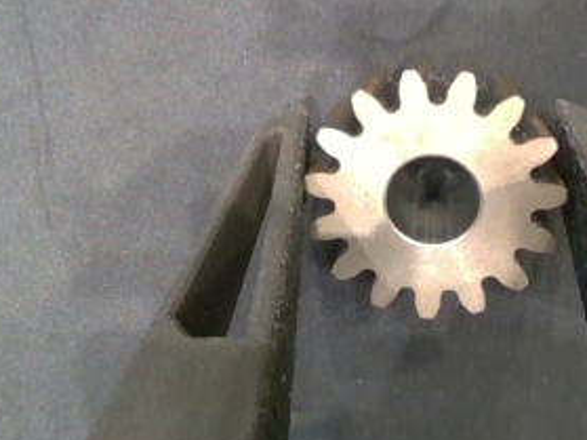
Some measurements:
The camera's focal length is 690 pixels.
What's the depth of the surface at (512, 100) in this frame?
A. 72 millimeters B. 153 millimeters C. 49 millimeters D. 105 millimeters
D
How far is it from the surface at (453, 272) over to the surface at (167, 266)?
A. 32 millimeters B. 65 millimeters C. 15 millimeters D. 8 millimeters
B
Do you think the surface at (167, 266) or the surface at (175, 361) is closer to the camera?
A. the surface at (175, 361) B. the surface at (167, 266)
A
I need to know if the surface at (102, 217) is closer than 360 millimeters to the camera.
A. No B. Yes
B
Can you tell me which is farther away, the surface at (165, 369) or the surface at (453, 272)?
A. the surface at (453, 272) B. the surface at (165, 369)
A
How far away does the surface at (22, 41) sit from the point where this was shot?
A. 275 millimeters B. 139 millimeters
B
